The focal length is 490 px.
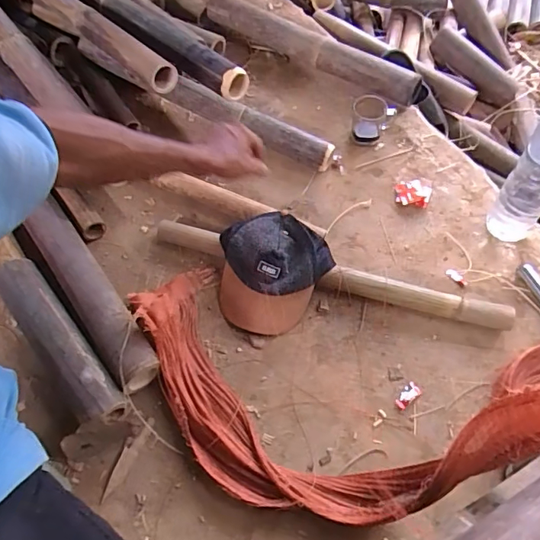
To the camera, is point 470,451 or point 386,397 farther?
point 386,397

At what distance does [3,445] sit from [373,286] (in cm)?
60.8

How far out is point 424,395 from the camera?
2.674ft

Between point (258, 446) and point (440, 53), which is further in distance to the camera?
point (440, 53)

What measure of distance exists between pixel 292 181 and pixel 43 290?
540 mm

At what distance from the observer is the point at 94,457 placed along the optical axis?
0.745m

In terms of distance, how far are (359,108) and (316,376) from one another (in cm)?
60.2

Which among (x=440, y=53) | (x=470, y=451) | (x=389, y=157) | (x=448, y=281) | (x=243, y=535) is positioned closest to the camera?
(x=470, y=451)

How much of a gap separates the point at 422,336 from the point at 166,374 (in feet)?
1.475

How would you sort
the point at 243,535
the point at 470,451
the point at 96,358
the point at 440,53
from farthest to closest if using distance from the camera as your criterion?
the point at 440,53, the point at 96,358, the point at 243,535, the point at 470,451

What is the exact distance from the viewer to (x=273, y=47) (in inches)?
47.85

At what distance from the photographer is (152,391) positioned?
81.1 cm

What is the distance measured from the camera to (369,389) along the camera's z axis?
2.686 feet

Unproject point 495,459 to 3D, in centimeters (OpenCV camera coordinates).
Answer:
(26.7, 22.5, 57.7)

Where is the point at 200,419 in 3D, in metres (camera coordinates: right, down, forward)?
(-0.109, 0.236, 0.767)

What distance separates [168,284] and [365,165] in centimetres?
50.4

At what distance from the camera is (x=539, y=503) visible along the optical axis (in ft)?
1.354

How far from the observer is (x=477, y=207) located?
102.4cm

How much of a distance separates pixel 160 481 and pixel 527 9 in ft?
6.340

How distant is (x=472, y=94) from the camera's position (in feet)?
4.131

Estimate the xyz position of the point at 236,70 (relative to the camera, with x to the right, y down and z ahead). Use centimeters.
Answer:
(-6.5, -39.1, 95.5)

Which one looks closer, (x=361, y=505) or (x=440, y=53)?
(x=361, y=505)

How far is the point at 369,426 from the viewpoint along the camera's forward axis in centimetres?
78.7
